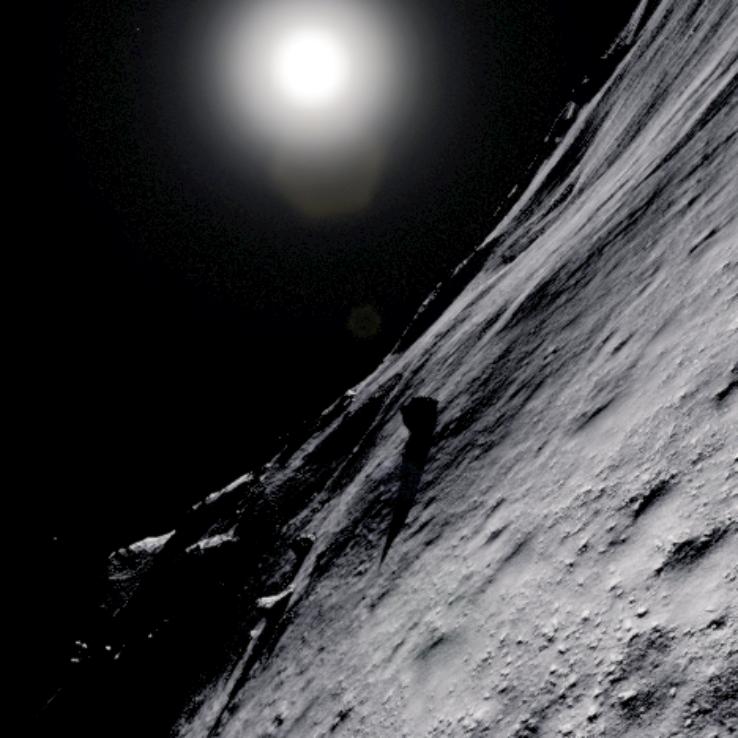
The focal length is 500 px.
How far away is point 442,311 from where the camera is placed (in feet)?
181

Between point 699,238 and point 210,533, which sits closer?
point 699,238

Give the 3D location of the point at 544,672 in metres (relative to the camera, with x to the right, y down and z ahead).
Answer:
(1.53, 2.63, 4.21)

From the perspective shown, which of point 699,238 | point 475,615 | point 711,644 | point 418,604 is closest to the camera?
point 711,644

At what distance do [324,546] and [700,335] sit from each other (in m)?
17.9

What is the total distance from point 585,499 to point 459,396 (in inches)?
469

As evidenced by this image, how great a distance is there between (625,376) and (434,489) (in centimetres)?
654

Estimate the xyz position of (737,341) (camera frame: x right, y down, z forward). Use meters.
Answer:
(4.10, -0.29, 5.53)

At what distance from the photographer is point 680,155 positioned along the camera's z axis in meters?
15.3

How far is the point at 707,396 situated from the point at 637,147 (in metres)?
25.5

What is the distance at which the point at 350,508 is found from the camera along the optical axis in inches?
841

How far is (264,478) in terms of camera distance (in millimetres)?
56716

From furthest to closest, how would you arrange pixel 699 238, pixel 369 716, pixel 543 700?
pixel 699 238, pixel 369 716, pixel 543 700

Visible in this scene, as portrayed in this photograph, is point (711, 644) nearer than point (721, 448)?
Yes

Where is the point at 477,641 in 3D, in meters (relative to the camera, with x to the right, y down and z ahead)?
(1.25, 3.14, 5.65)

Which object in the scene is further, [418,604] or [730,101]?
[730,101]

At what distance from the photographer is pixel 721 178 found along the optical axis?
414 inches

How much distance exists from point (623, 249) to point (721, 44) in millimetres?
17812

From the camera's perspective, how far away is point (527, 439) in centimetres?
997

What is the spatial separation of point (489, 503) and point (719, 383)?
4.83 meters

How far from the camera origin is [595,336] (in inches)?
425

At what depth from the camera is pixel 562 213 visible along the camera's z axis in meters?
36.1

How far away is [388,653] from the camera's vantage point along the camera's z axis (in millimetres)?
7790
